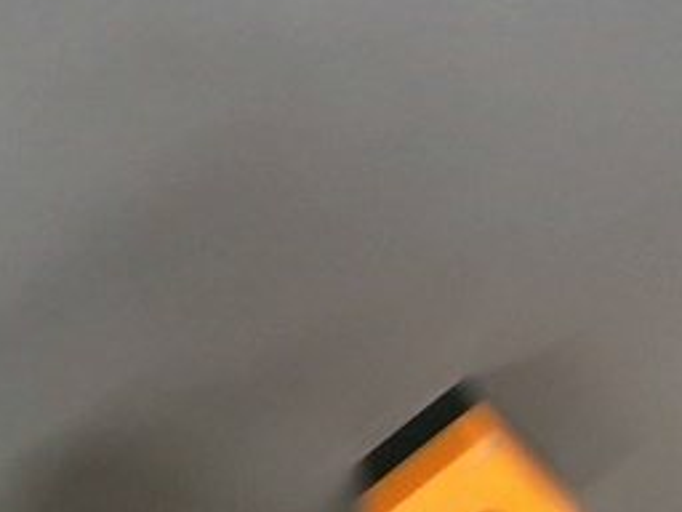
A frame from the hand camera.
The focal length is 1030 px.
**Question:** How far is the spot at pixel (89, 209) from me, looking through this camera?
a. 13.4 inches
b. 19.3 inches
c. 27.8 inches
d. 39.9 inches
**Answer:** b.

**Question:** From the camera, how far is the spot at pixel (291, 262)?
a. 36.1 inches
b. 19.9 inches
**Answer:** b.

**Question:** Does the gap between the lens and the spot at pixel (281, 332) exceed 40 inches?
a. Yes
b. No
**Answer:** b.

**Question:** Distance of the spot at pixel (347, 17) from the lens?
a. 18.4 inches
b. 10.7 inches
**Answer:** a.

